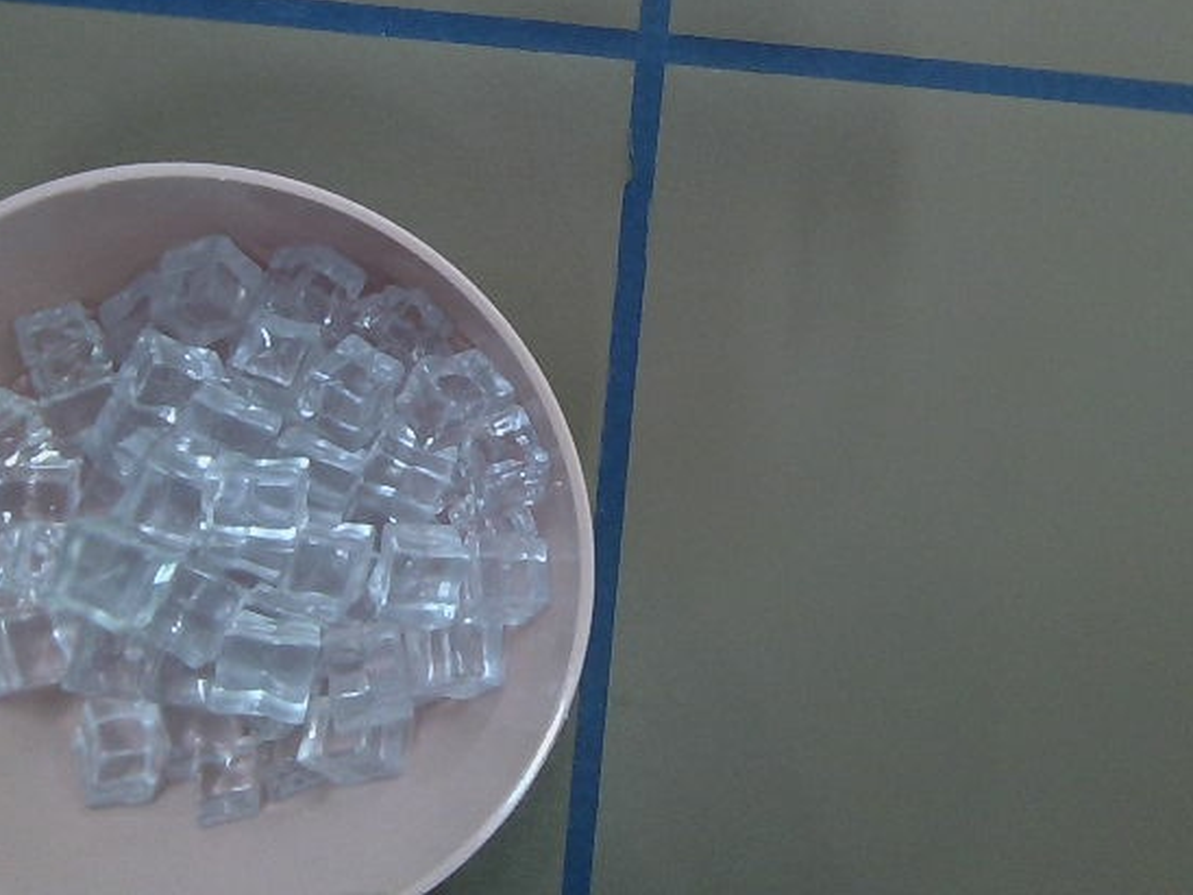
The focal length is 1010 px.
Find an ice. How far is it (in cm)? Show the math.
Position in the image: (120, 737)
Edges: (120, 700), (120, 804)
Apparent size = 804 - 700 = 104 px
True size ≈ 3.0 cm
Depth = focal length × true size / apparent size = 1010 × 3.0 / 104 = 29.1 cm
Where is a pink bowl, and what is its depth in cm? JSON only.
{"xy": [5, 824], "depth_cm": 27.4}
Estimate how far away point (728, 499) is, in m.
0.350
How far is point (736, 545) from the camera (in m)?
0.351
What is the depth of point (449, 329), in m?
0.298
